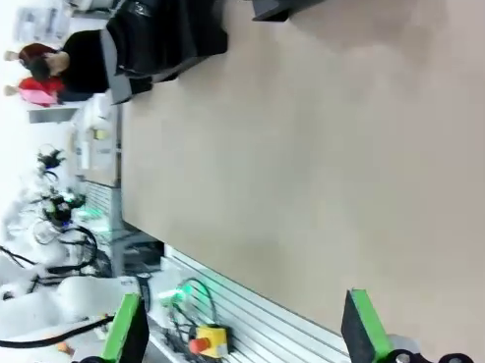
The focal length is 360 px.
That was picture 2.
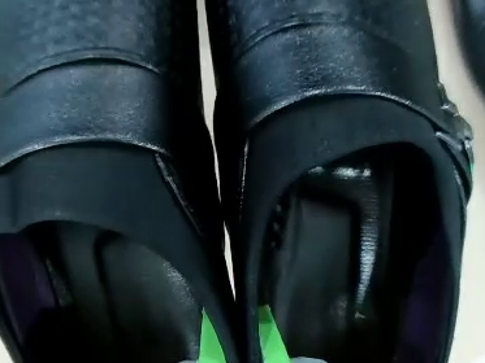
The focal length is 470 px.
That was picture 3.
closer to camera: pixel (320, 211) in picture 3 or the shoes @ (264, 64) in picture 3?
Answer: shoes @ (264, 64) in picture 3
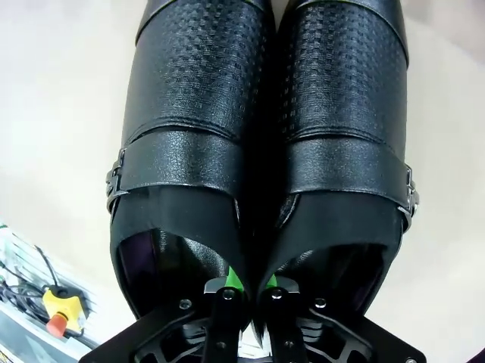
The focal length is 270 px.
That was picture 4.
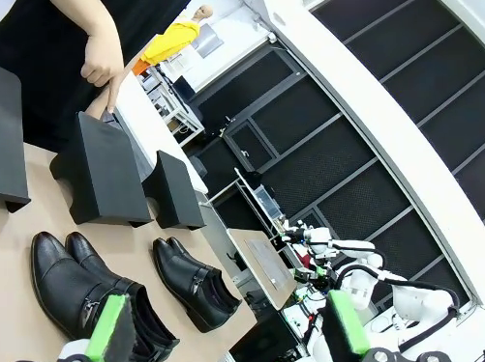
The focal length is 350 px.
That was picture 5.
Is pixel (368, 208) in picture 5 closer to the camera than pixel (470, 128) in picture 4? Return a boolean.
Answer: False
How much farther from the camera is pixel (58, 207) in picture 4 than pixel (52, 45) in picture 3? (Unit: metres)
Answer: 0.12
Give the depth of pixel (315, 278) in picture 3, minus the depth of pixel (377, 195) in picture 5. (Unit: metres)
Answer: -4.32
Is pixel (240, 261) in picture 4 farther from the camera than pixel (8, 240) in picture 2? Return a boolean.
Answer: False
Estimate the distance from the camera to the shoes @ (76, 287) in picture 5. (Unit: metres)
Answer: 0.45
